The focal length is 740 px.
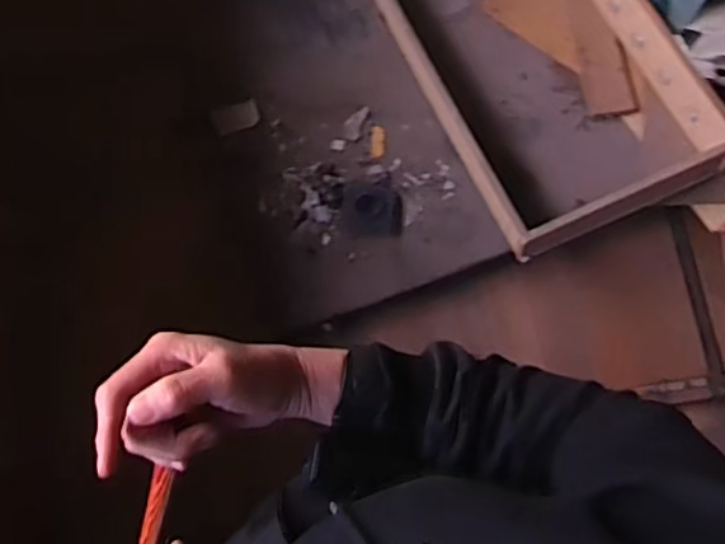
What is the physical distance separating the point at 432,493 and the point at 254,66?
129.0 cm

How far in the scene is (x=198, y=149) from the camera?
1.455 metres

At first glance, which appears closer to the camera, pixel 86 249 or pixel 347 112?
pixel 86 249

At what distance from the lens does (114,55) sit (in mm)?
1549

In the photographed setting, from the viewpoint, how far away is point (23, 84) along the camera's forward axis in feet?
4.658

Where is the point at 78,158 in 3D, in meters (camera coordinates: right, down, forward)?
(-0.532, -0.213, 1.364)

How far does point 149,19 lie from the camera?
1.644 m

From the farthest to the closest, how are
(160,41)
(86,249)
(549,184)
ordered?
(160,41)
(549,184)
(86,249)

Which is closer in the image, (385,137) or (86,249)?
(86,249)

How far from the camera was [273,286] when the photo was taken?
4.552ft

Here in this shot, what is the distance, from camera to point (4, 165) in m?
1.263

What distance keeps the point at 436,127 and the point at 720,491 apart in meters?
1.220

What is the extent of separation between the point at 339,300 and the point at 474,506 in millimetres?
1045

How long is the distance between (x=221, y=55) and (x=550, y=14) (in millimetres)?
666

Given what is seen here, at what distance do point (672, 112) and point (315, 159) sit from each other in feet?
2.169

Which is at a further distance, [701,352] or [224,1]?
[224,1]

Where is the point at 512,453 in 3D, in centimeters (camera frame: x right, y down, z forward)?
(8.7, 10.5, 43.1)

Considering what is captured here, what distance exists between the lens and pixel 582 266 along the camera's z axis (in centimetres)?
144.0

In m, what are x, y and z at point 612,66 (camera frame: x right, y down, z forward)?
(0.480, -0.394, 1.437)

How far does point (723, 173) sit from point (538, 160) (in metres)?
0.325

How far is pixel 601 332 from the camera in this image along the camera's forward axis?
4.660 feet

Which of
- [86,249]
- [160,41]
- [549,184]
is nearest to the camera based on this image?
[86,249]

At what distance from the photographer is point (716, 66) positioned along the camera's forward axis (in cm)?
125.0
